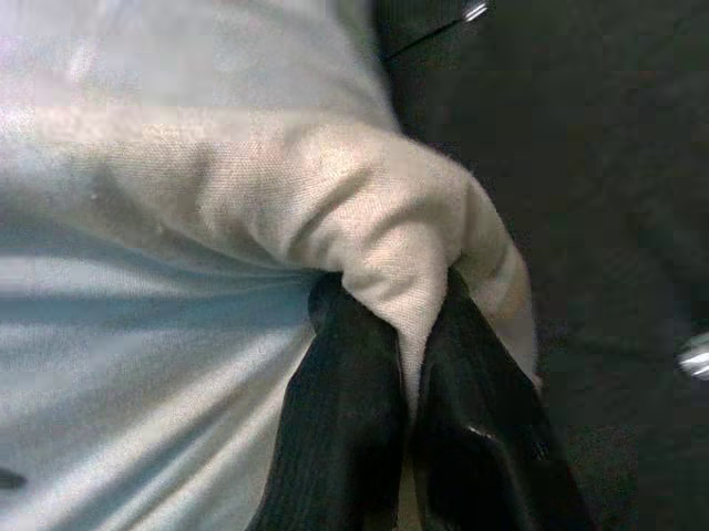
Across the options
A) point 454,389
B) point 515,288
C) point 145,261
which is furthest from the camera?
point 515,288

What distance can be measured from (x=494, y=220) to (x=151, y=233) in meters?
0.066

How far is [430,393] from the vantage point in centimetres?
6.5

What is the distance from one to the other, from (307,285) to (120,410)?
44 millimetres

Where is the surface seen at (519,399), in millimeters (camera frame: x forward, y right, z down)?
(61, 22, 19)

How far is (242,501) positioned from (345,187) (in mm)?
68

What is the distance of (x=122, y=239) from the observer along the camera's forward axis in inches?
3.04

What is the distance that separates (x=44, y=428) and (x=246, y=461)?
1.53 inches

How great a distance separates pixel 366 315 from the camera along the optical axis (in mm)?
68

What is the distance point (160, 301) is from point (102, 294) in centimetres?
1.0

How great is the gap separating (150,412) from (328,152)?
63mm

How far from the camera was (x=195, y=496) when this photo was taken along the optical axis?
0.090 metres

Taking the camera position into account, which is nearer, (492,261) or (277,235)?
(277,235)

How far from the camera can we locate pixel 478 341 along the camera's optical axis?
0.065 meters

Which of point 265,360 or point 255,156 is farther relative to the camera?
point 265,360

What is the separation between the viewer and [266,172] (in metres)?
0.068

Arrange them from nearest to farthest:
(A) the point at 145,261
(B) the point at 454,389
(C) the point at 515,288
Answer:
(B) the point at 454,389
(A) the point at 145,261
(C) the point at 515,288

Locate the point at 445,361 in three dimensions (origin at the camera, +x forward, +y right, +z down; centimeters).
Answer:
(6.4, 1.3, 1.4)

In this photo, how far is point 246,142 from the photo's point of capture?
0.225ft

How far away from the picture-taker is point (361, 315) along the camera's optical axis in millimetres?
68

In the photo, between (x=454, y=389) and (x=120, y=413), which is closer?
(x=454, y=389)

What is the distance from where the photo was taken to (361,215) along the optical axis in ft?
0.226

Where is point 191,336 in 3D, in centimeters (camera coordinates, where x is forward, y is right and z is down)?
(9.3, -3.4, 1.6)
